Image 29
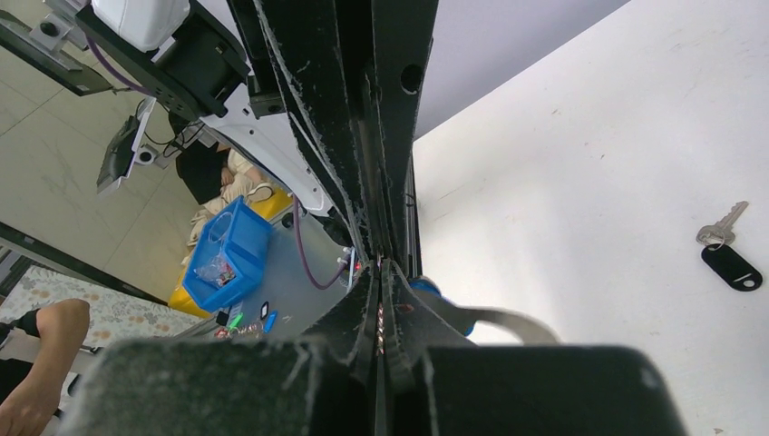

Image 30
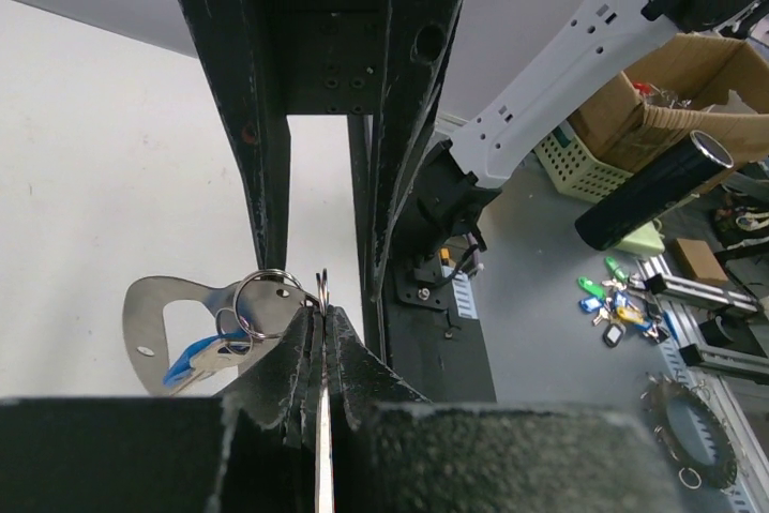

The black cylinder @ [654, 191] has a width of 2.8 inches.
